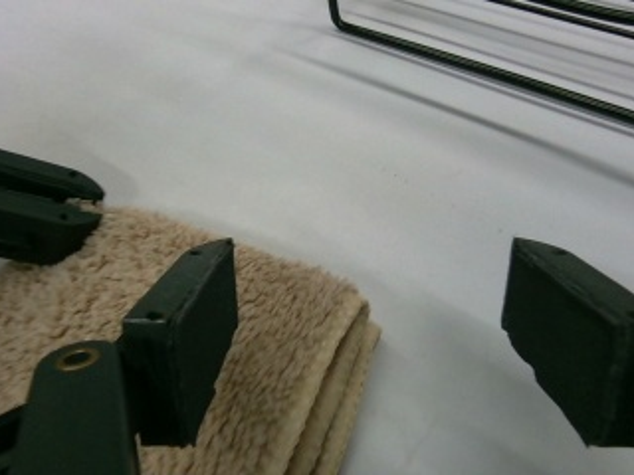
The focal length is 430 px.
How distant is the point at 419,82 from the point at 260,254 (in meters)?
0.111

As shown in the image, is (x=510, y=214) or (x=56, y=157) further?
(x=56, y=157)

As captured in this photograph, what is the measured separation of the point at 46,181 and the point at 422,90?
0.147m

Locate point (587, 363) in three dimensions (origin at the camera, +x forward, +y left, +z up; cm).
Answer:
(6.9, -4.4, -2.1)

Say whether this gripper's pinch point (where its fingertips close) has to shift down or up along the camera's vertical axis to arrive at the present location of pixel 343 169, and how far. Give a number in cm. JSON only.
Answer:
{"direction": "up", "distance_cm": 3.3}

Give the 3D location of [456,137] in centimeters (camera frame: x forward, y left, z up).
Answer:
(16.5, -5.4, 3.9)

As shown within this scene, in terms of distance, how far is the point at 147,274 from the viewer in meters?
0.121

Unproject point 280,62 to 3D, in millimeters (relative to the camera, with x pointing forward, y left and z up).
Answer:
(204, 17, 83)

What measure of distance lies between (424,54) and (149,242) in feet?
0.466

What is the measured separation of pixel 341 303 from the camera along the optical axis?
0.114 m

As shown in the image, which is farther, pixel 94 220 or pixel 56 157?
pixel 56 157

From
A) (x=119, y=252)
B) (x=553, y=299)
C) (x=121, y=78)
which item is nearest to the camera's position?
(x=553, y=299)

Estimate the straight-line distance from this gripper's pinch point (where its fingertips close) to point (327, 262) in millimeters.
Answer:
35

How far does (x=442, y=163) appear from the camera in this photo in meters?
0.159

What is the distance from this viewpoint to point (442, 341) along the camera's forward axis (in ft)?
0.414

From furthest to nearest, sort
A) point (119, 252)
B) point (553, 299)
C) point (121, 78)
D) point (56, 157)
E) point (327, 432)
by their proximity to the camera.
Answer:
point (121, 78)
point (56, 157)
point (119, 252)
point (327, 432)
point (553, 299)

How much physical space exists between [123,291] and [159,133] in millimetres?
95

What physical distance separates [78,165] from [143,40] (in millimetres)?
85

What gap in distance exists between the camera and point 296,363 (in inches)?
4.26

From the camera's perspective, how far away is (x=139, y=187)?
6.95 inches

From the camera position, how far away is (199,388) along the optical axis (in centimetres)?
7.3

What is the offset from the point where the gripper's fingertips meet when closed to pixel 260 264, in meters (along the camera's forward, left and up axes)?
(0.014, 0.029, -0.001)

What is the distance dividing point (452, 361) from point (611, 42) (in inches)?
6.20

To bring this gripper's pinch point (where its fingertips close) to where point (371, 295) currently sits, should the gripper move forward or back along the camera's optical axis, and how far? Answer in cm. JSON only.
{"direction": "forward", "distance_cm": 2.5}

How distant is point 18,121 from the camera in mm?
211

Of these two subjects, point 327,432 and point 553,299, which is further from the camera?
point 327,432

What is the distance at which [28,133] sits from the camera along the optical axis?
0.205m
